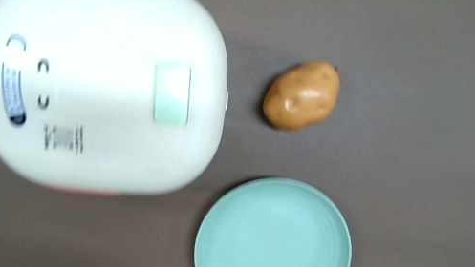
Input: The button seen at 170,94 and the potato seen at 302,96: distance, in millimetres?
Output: 182 millimetres.
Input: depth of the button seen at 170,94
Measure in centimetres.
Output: 26.7 centimetres.
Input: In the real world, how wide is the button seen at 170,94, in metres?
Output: 0.026 metres.
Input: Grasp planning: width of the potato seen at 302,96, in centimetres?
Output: 9.0 centimetres.
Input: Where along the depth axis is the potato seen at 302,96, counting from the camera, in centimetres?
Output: 39.7 centimetres.
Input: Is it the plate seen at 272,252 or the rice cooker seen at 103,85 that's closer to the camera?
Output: The rice cooker.
